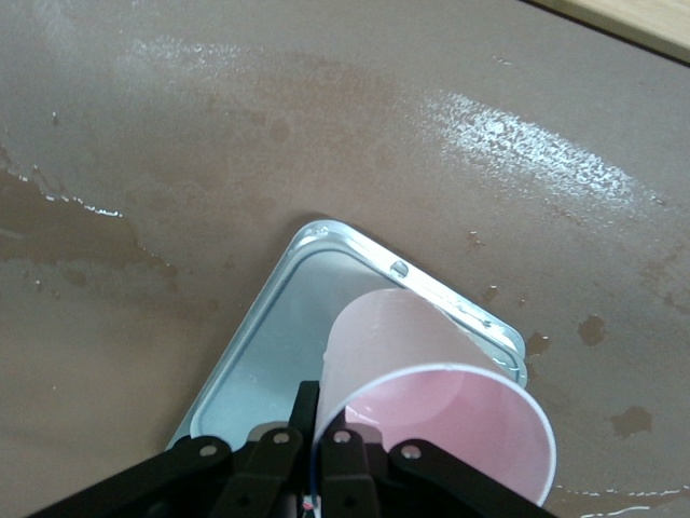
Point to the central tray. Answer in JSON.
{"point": [270, 345]}
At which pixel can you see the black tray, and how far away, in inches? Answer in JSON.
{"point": null, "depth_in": null}
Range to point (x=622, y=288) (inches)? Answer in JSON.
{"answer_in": 9.7}
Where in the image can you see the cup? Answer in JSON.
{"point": [431, 394]}
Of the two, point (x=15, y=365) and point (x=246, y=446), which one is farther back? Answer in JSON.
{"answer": "point (x=15, y=365)"}
